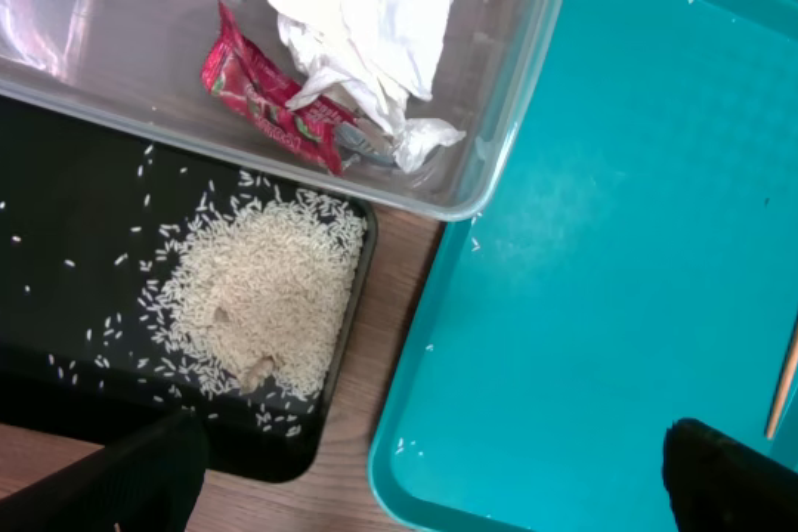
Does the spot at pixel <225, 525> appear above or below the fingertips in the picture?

Below

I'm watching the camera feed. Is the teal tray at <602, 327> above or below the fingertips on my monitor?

Above

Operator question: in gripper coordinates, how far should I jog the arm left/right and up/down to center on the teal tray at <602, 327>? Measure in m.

Right: 0.114 meters, down: 0.113 meters

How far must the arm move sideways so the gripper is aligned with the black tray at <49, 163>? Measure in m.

Left: 0.242 meters

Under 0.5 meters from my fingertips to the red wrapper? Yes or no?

Yes

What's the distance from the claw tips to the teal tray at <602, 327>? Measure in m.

0.266 meters

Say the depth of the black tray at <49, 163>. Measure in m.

0.294 meters

